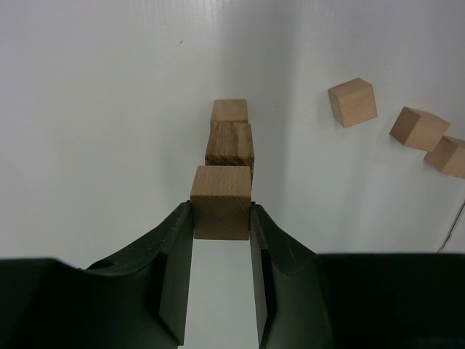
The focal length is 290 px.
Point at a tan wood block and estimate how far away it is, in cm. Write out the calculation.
Position in the image: (221, 188)
Edges: (220, 166), (220, 239)
Size in the image = 239 - 166 = 73 px
Actual size ~ 4.0 cm
Distance = focal length * actual size / size in the image = 290 * 4.0 / 73 = 15.9 cm
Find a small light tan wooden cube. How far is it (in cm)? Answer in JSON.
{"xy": [352, 97], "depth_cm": 23.7}
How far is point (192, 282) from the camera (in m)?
0.398
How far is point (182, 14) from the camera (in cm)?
23.3
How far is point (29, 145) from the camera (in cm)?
29.4
